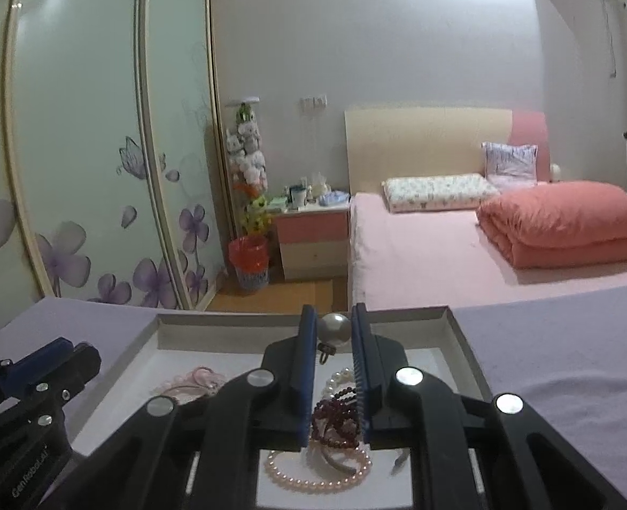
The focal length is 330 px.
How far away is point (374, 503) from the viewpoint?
16.4cm

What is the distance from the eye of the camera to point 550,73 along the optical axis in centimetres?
166.4

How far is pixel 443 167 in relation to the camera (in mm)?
1980

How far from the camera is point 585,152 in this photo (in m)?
1.819

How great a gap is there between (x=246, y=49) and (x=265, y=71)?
23.0 centimetres

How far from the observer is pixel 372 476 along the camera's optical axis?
18.5 centimetres

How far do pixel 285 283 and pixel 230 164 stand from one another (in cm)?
85.5

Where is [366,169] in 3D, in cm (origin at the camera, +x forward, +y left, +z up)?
(206.3, -34.1, 55.0)

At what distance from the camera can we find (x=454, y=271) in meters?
1.069

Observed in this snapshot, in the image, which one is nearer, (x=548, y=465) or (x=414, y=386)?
(x=548, y=465)

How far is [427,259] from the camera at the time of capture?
3.862ft

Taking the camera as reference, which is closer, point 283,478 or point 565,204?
point 283,478

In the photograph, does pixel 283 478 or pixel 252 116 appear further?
pixel 252 116

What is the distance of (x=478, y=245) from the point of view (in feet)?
4.034

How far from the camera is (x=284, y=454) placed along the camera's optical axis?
211 millimetres

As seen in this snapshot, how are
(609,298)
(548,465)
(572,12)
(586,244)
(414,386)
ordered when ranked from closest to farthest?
(548,465) < (414,386) < (609,298) < (586,244) < (572,12)

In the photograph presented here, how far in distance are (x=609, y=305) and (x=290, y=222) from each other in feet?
5.850

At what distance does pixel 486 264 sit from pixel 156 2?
199.5 cm

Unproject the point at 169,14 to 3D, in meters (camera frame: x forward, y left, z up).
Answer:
(1.337, 0.839, 1.315)

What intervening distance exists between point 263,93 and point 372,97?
0.740 metres

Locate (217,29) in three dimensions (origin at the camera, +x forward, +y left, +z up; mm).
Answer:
(1869, 718, 1582)

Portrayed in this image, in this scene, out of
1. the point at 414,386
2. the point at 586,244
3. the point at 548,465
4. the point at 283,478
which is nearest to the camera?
the point at 548,465

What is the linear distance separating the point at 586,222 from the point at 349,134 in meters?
1.516
